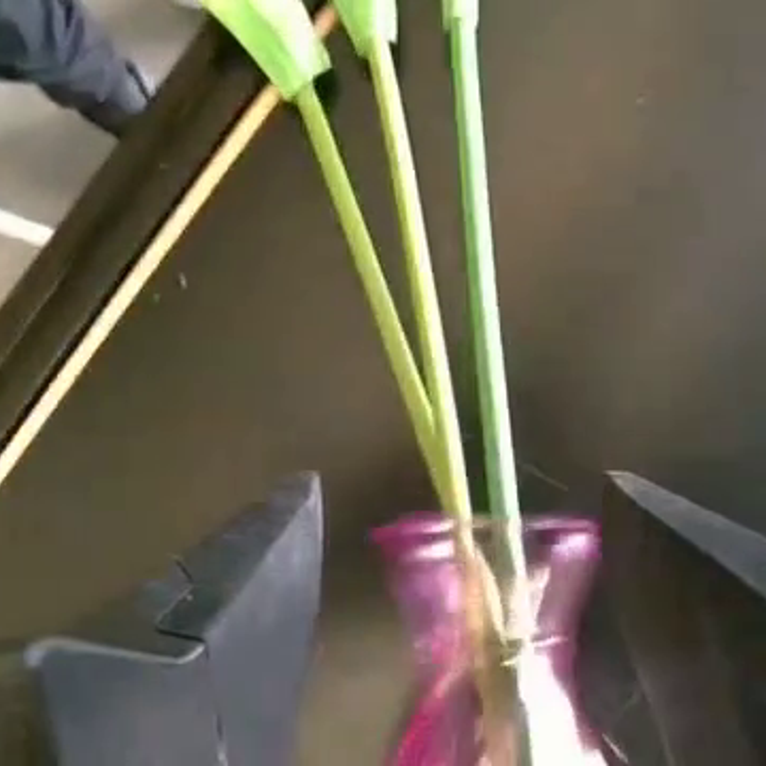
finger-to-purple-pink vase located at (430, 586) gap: 4 centimetres.
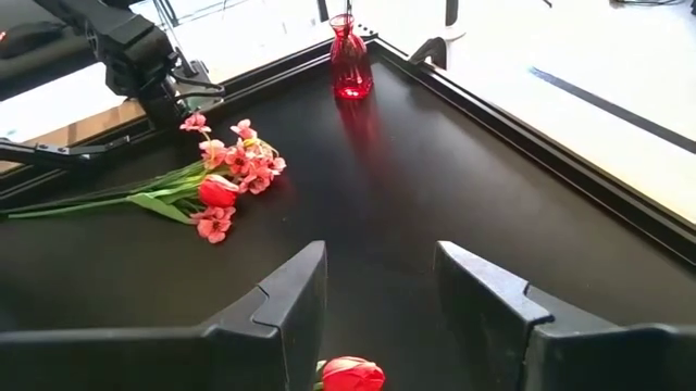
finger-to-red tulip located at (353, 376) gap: 19 centimetres.
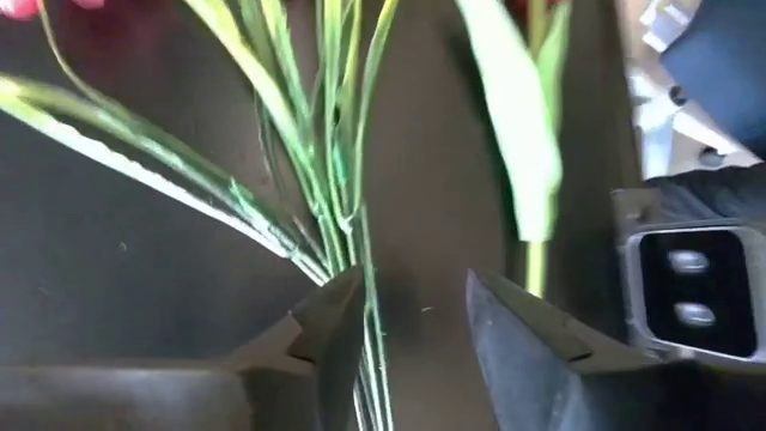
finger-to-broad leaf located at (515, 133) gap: 8 centimetres.
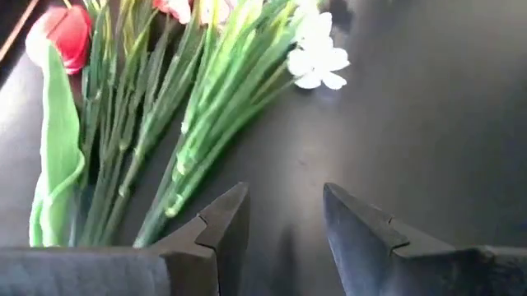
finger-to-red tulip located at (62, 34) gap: 16 centimetres.
